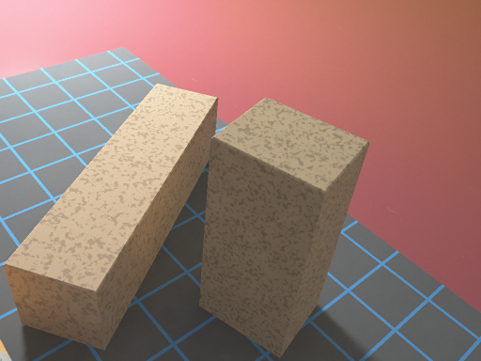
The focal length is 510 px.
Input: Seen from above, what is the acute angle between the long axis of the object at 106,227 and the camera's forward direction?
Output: 11°.
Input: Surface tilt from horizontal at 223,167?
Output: 90°.
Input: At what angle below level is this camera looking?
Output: 40°.
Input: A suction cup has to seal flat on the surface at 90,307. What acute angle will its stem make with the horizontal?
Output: 0°.
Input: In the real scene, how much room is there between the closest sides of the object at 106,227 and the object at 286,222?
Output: 4.2 centimetres.
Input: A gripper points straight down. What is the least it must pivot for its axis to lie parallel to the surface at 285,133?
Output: 90°.
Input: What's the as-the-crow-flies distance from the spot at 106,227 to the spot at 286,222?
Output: 11.6 centimetres.
